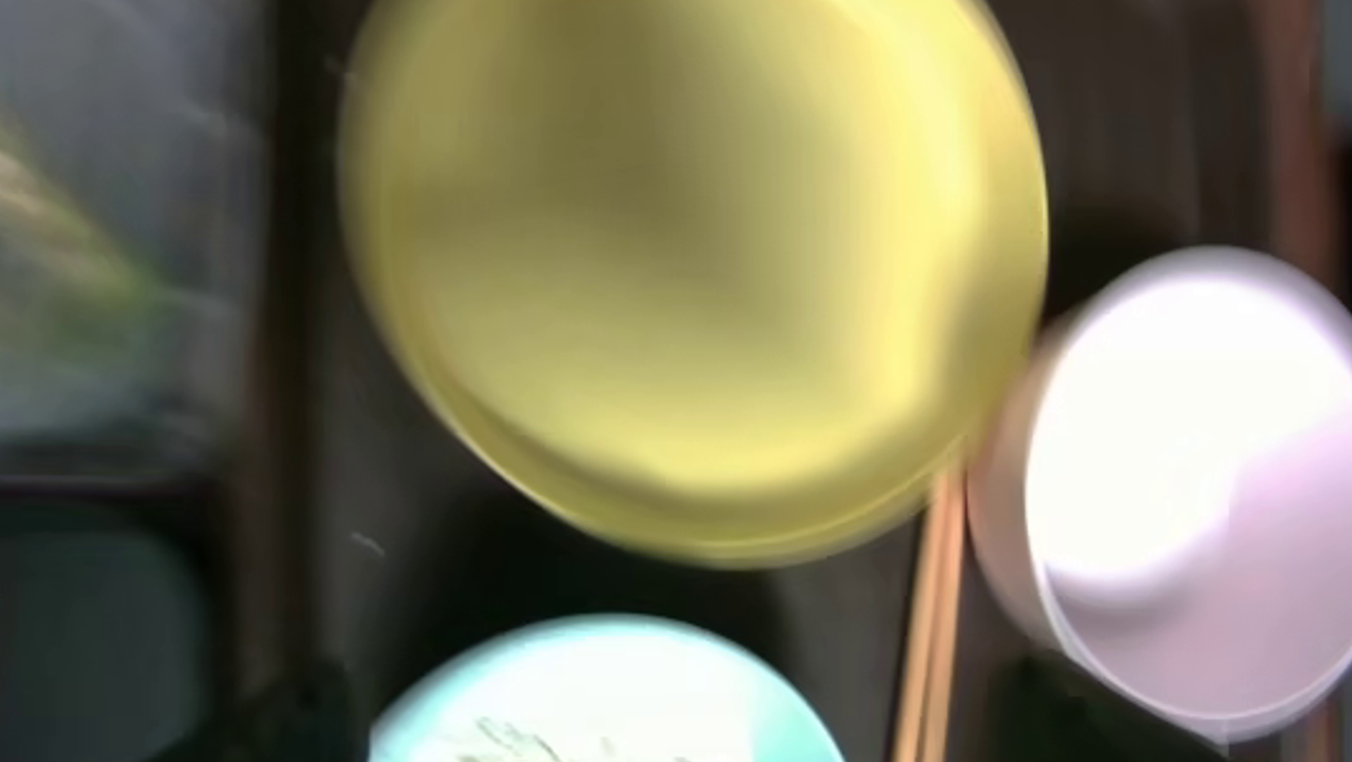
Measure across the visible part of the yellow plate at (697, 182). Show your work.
Physical size: about 18.2 cm
Edges: (355, 259), (1044, 259)
Apparent size = 1044 - 355 = 689 px
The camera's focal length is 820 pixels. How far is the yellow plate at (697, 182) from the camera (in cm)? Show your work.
Distance from the camera = focal length * physical size / apparent size = 820 * 18.2 / 689 = 21.7 cm
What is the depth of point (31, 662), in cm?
18.8
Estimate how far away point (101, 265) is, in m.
0.192
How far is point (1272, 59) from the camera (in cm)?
27.7
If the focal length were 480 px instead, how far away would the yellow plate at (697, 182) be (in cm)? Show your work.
Distance from the camera = focal length * physical size / apparent size = 480 * 18.2 / 689 = 12.7 cm
